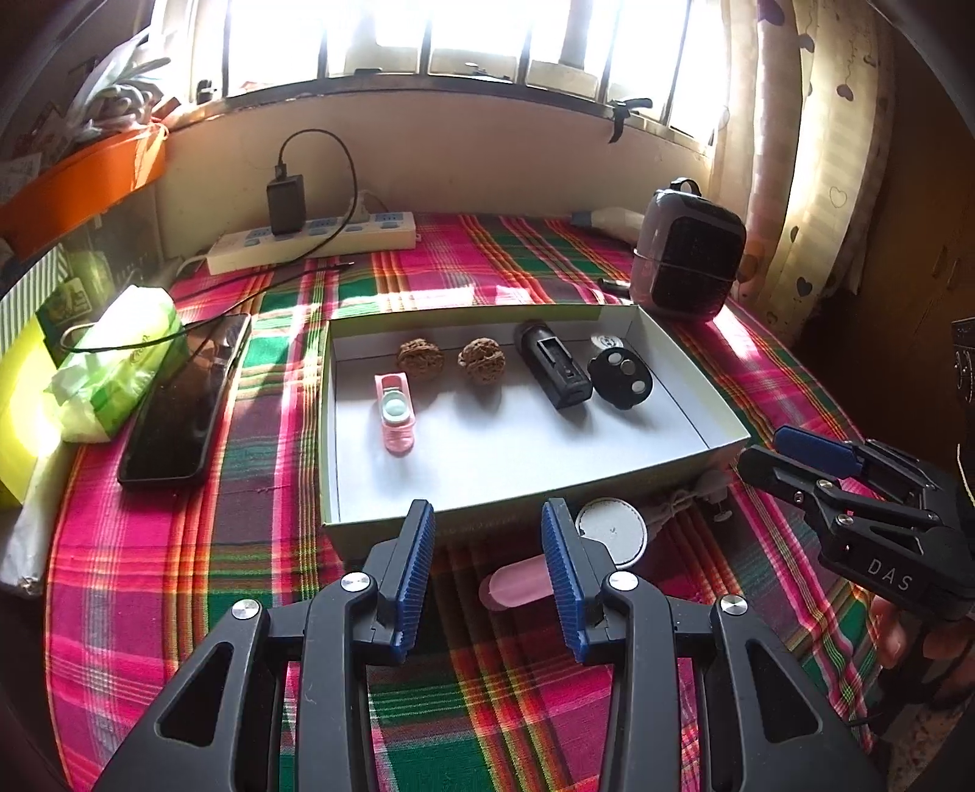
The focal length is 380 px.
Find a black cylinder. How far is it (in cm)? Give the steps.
Location: (553, 364)
Edge pixels: (533, 376), (569, 353)
Size in pixels = sqrt((569 - 533)^2 + (376 - 353)^2) = 43 px
Real size: about 2.8 cm
Distance = focal length * real size / size in pixels = 380 * 2.8 / 43 = 24.7 cm
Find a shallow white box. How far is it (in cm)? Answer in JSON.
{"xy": [518, 457], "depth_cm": 20.6}
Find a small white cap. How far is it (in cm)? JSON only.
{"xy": [607, 343], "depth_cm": 26.3}
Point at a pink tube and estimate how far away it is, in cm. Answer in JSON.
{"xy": [518, 588], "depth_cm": 13.5}
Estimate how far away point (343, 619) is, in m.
0.06
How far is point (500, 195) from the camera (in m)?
0.50
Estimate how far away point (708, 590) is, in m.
0.16
